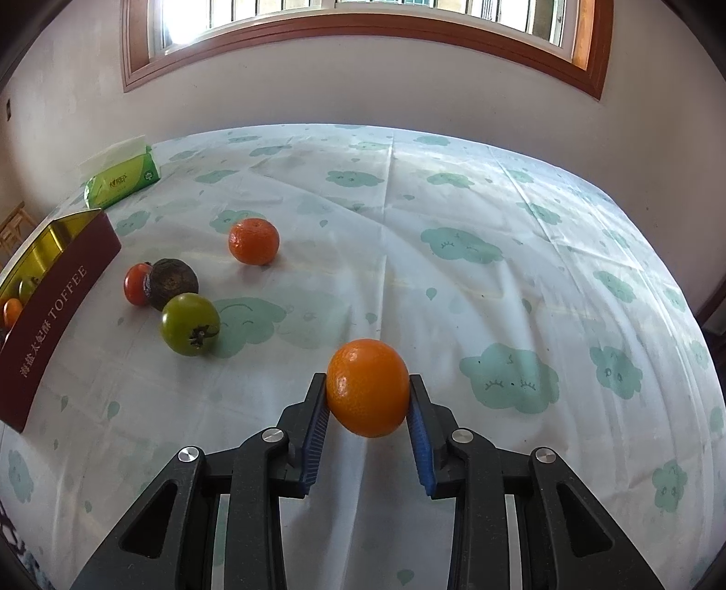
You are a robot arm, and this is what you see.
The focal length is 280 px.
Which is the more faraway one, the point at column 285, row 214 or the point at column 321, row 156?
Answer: The point at column 321, row 156
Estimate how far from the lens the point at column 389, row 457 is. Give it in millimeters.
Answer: Roughly 116 mm
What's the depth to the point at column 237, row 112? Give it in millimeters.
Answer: Roughly 660 mm
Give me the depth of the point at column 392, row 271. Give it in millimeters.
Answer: Roughly 198 mm
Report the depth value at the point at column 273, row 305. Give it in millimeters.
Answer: Roughly 176 mm
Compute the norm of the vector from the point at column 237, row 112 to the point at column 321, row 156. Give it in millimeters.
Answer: Roughly 568 mm
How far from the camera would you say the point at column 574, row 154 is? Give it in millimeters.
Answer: Roughly 579 mm
